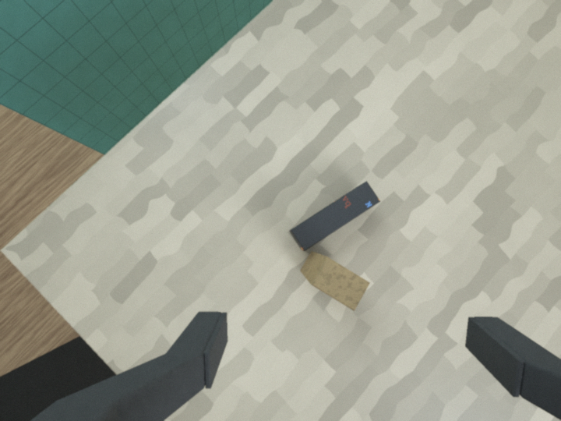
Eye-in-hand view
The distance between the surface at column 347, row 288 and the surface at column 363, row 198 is 8 cm.
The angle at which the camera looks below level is 85 degrees.
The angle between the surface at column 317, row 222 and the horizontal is 0 degrees.
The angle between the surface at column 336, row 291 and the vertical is 90 degrees.
